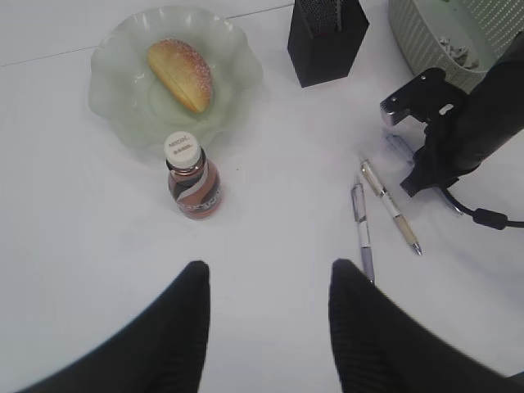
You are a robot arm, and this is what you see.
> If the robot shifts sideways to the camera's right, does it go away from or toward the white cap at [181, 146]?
away from
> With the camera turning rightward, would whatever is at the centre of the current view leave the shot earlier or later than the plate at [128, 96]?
later
